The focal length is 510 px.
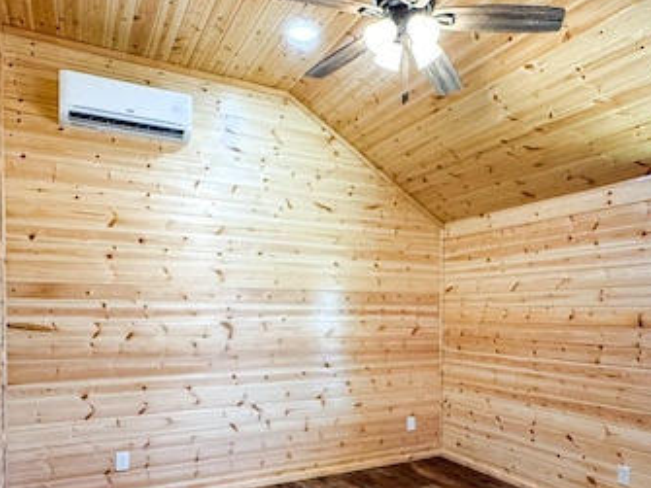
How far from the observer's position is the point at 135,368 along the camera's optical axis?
3618 mm

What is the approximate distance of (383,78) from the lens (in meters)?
3.50

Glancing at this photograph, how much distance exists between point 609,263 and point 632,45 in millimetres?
1427

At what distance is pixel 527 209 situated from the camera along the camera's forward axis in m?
3.99

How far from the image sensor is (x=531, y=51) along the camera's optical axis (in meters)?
2.76

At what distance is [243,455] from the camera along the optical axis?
384 cm

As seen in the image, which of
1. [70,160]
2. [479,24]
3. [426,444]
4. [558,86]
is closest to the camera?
[479,24]

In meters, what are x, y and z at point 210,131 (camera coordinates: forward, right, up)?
(4.05, -0.84, 0.80)

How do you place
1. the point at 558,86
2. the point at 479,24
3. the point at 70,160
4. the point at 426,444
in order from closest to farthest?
the point at 479,24 < the point at 558,86 < the point at 70,160 < the point at 426,444

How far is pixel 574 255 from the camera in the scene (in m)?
3.55

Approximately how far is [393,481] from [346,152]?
9.27 feet

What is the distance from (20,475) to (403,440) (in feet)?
9.81

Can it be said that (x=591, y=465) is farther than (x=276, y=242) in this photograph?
No

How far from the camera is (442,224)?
490cm

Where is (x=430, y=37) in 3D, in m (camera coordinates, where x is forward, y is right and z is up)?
(2.19, 0.44, 0.81)

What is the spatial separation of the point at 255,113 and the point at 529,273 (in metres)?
2.49

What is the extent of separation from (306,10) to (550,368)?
2.90 meters

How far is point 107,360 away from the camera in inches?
140

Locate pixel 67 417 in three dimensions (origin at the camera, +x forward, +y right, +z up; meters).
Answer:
(3.40, -1.72, -1.18)

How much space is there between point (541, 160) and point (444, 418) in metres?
2.57

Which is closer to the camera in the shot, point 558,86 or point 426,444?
point 558,86

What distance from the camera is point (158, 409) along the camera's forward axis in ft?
11.9

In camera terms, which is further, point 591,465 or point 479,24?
point 591,465
